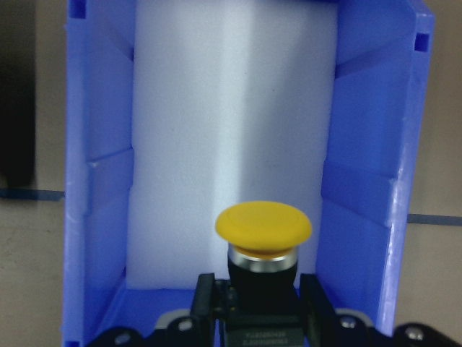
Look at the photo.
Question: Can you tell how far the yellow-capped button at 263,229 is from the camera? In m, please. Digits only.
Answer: 0.136

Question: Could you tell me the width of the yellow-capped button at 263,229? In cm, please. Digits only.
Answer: 4.1

